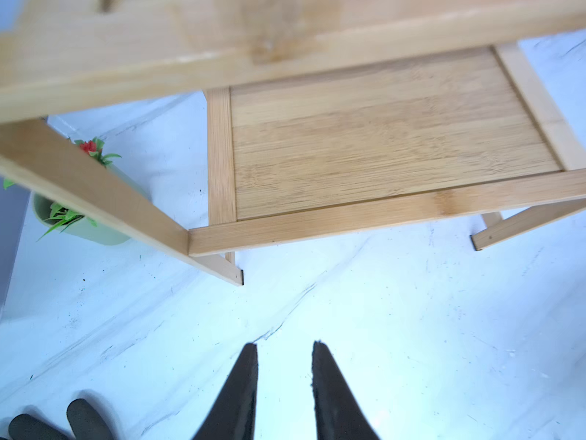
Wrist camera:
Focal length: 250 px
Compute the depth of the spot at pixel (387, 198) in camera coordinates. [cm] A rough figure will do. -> Approximately 20cm.
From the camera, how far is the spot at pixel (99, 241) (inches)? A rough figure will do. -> Approximately 14in.
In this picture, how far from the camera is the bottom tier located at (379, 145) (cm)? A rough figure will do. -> Approximately 21cm.
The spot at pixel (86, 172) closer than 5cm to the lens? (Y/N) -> N.
